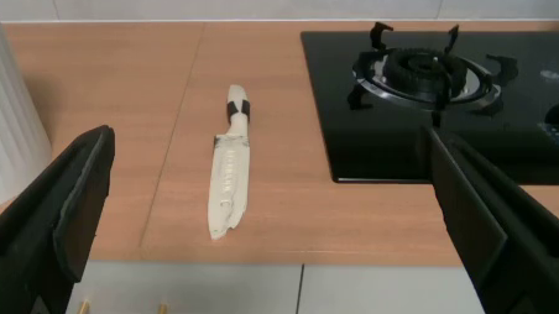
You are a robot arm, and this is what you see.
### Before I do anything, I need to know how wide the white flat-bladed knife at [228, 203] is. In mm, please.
My estimate is 38 millimeters.

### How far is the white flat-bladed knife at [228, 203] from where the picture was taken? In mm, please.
Looks like 390 millimeters.

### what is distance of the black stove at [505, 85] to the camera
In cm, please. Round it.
About 56 centimeters from the camera.

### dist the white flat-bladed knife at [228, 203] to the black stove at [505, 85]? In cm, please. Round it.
Looks like 44 centimeters.

